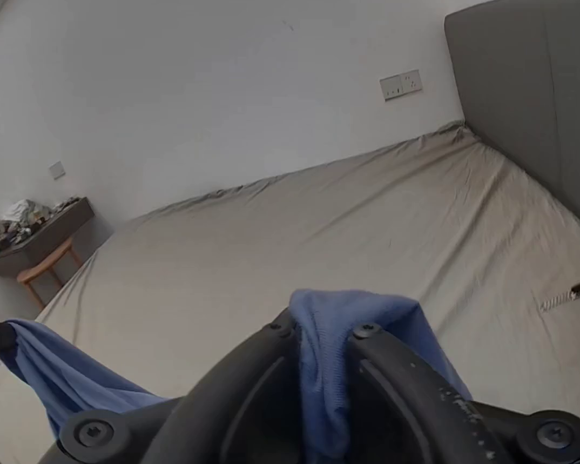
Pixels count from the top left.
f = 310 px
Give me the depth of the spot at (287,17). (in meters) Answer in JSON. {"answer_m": 1.073}
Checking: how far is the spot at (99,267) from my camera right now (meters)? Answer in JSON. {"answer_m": 1.346}
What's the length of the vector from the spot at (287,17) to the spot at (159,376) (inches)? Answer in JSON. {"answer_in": 52.6}
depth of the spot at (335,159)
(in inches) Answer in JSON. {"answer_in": 54.6}
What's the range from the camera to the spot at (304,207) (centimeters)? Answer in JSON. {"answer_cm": 109.9}
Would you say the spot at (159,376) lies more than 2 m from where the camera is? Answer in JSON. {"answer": false}
